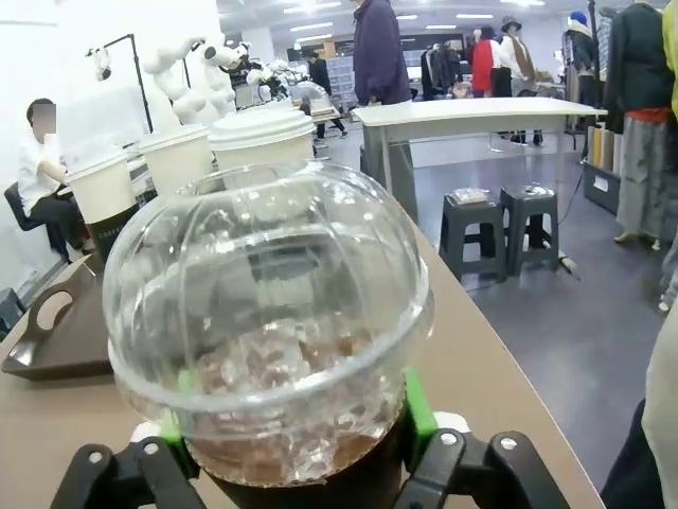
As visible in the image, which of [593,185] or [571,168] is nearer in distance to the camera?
[593,185]

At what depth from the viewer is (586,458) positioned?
907mm

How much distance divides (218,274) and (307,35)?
19.681 feet

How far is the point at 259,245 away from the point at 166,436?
0.196 ft

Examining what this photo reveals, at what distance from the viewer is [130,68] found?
1944 mm

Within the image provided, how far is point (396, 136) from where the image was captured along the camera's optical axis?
148.9 centimetres

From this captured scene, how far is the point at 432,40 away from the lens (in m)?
5.31

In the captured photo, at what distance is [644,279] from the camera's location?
159.5 cm

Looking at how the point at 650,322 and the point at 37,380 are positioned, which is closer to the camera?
the point at 37,380

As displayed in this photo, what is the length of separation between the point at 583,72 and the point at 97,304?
413.6 cm

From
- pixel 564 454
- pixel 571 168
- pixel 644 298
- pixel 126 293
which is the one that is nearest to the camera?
pixel 126 293

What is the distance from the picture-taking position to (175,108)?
5.968 feet

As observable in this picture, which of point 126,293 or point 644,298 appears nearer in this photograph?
point 126,293

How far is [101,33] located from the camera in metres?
2.53

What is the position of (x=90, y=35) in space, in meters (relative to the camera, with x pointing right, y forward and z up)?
(-2.219, 2.455, 2.039)

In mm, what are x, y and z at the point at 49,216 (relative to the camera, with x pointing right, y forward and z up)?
(-1975, 2069, 325)

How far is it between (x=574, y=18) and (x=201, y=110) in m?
3.55

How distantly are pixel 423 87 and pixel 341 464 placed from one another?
6.62m

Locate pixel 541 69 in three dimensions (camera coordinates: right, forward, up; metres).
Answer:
(2.949, 4.555, 2.847)

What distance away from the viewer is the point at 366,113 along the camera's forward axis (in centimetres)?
169.9

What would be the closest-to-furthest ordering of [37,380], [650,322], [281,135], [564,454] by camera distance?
[564,454], [281,135], [37,380], [650,322]

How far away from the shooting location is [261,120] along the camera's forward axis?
280 millimetres

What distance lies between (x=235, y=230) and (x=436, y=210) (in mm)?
2848
